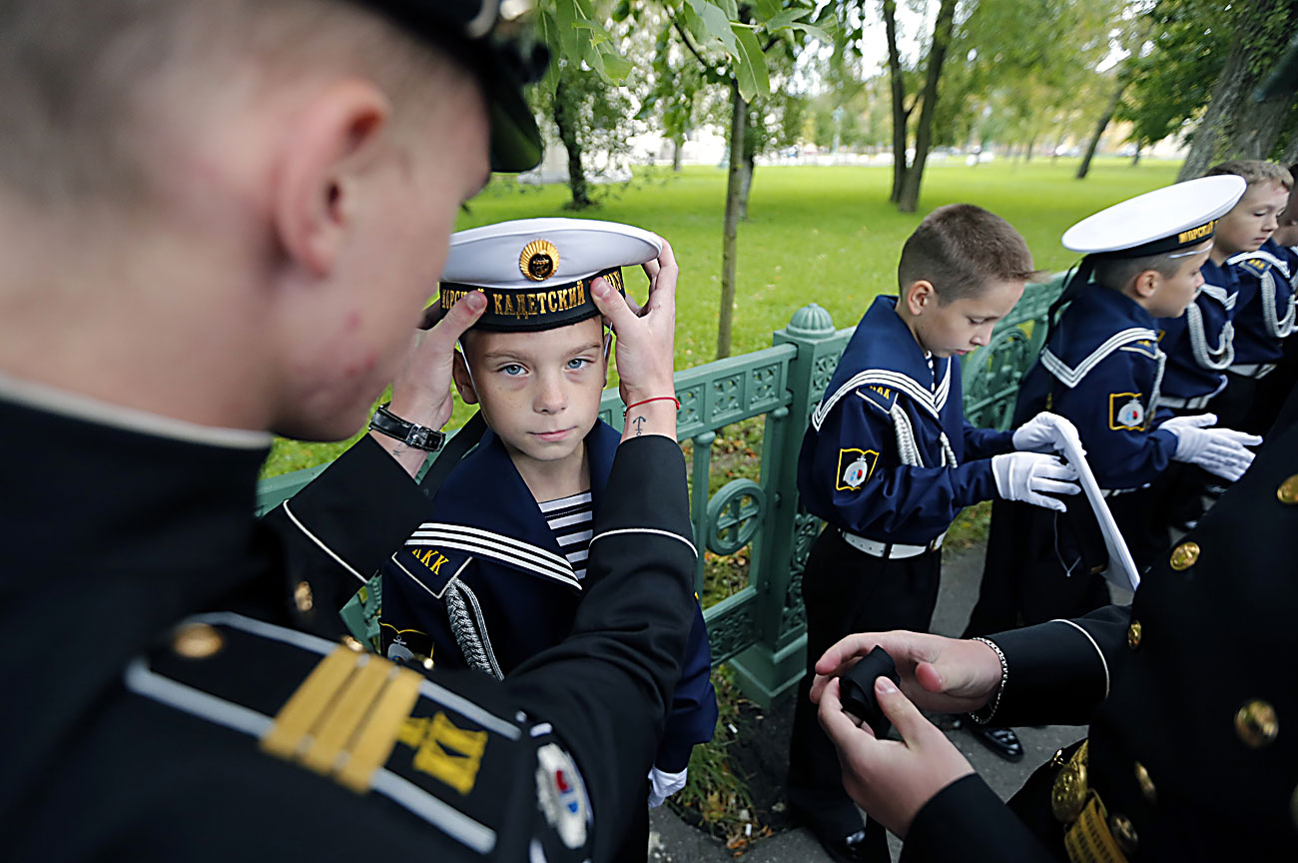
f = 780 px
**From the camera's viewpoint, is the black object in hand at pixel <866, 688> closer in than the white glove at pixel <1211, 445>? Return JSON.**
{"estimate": true}

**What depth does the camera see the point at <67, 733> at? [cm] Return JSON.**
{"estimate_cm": 34.3}

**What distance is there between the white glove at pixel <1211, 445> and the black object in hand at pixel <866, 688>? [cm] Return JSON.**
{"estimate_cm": 113.9}

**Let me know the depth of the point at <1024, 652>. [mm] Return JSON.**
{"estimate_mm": 792}

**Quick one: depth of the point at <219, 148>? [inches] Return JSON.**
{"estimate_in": 14.3}

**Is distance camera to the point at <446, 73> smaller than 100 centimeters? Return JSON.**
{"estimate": true}

